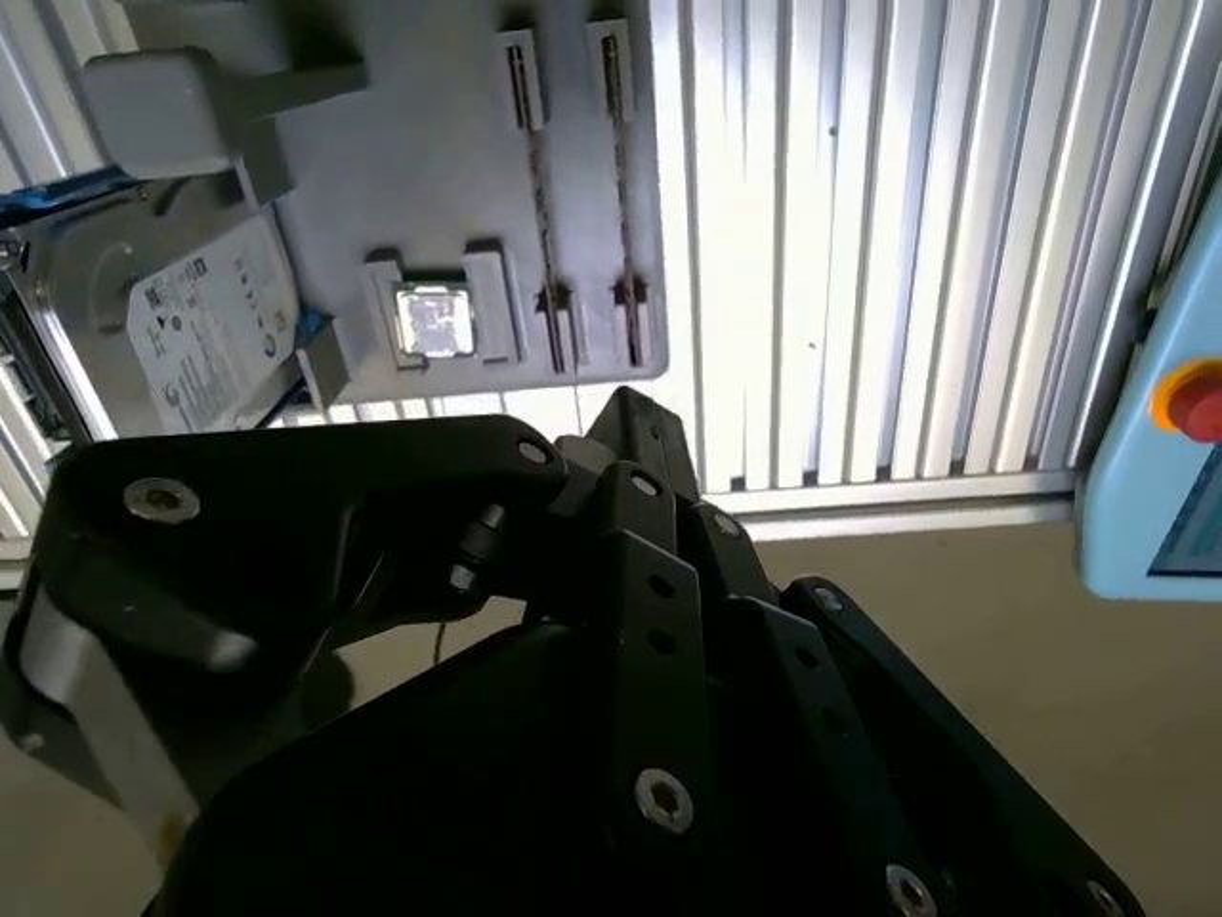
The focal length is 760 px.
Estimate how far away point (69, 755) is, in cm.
7.6
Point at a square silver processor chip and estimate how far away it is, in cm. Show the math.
Location: (434, 323)
Opposite edges: (435, 283), (435, 358)
Apparent size = 358 - 283 = 75 px
True size ~ 3.5 cm
Depth = focal length * true size / apparent size = 760 * 3.5 / 75 = 35.5 cm
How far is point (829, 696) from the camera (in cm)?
8.5
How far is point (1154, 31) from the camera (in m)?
0.299
